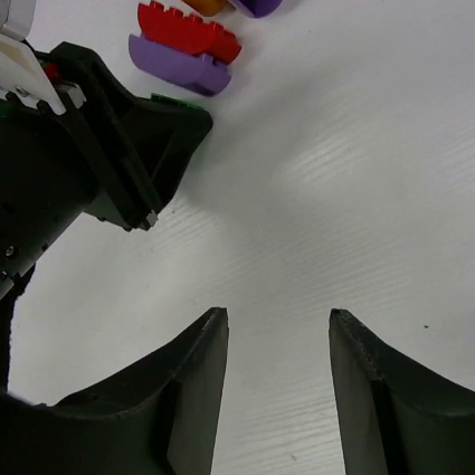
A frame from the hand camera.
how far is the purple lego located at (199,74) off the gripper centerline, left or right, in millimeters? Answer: To be in line with the purple lego located at (199,74), the fingertips should slide 49 millimeters to the left.
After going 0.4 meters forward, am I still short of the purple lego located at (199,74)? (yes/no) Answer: No.
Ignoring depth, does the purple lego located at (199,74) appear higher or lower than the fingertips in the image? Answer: In the image, the purple lego located at (199,74) appears higher than the fingertips.
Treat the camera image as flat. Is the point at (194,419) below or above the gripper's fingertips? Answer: The point at (194,419) appears below the gripper's fingertips in the camera image.
